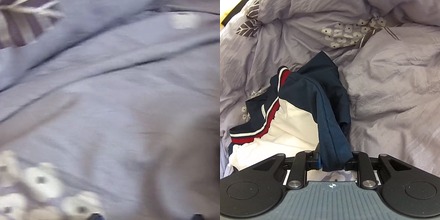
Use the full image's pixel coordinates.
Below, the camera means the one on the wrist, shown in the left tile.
Query: The point at (202,190) or the point at (14,121), farther from camera?
[A] the point at (202,190)
[B] the point at (14,121)
Result: [B]
Query: How far is the point at (16,213) away from the point at (202,190)?
[A] 4.5 in
[B] 2.4 in
[C] 1.3 in
[D] 8.3 in
Result: [A]
Query: Which one's further back, the point at (215,82) or the point at (30,138)?
[A] the point at (30,138)
[B] the point at (215,82)
Result: [B]
Query: Estimate how far the point at (104,136) lies from the point at (14,121) in the physical scene.
[A] 1.4 in
[B] 2.6 in
Result: [B]
Query: From the camera, how far is the point at (211,4)?
[A] 4.8 in
[B] 2.3 in
[C] 21.5 in
[D] 10.2 in
Result: [D]
Query: How far is the point at (215,82) to the point at (30,138)?
[A] 5.6 in
[B] 2.5 in
Result: [A]
Query: Estimate how far from the lens the point at (104,136) is.
[A] 12.1 in
[B] 7.2 in
[C] 20.2 in
Result: [B]
